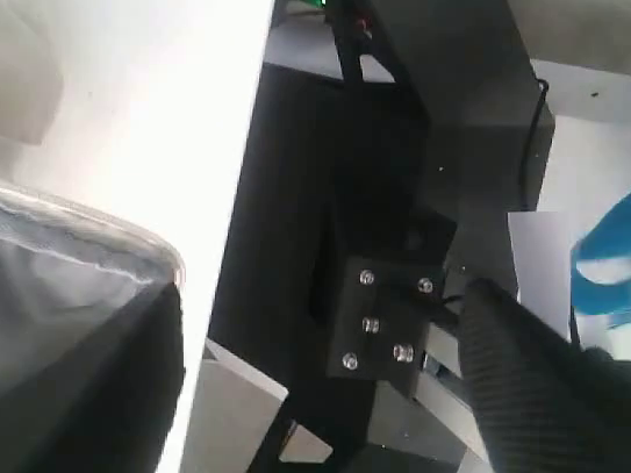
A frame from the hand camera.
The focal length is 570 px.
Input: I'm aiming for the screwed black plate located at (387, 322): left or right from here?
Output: right
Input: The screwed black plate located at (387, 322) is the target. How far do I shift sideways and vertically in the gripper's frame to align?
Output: 0.040 meters right and 0.126 meters down
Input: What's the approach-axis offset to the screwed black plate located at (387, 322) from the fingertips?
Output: approx. 0.176 meters
